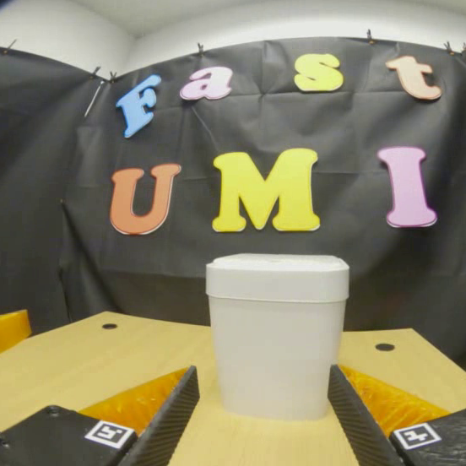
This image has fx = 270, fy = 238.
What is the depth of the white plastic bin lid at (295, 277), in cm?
36.9
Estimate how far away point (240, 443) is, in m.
0.315
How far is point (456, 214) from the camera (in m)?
0.712
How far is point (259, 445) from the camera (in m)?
0.312
